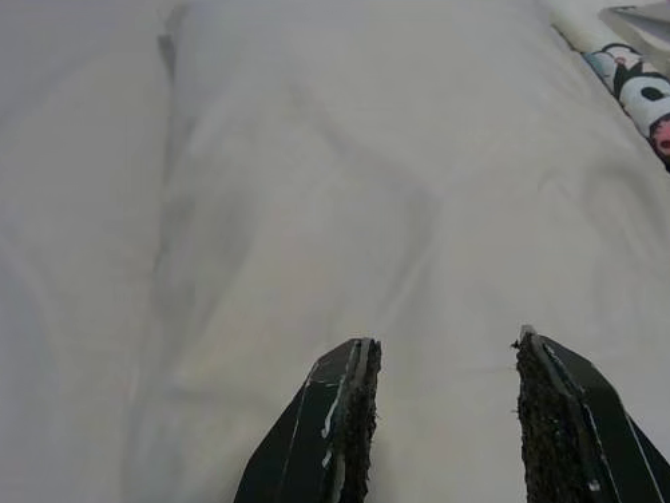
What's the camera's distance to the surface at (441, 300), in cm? 24.8 cm
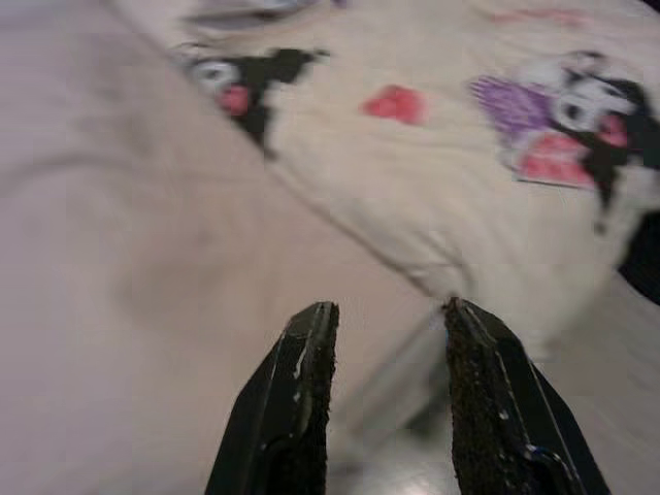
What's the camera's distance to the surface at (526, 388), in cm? 7.3 cm
